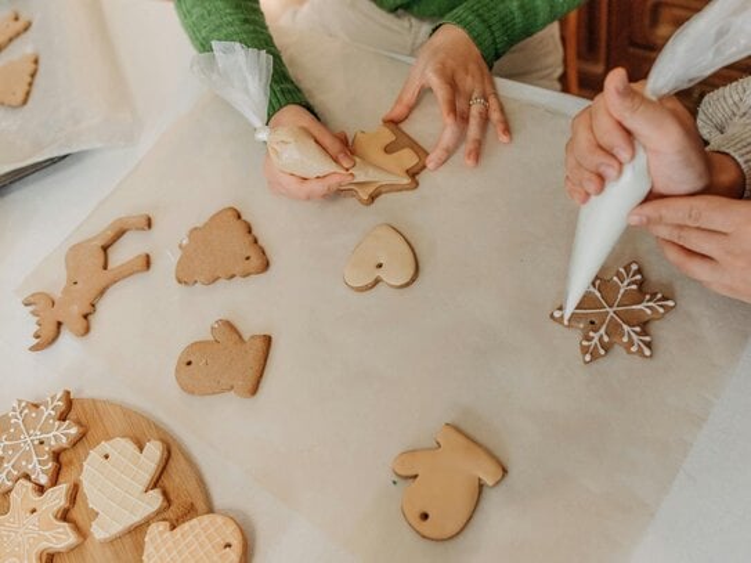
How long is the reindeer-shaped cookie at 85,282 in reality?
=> 15.1 centimetres
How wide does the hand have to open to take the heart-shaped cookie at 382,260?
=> 5.7 centimetres
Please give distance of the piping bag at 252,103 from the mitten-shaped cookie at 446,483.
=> 37.6 centimetres
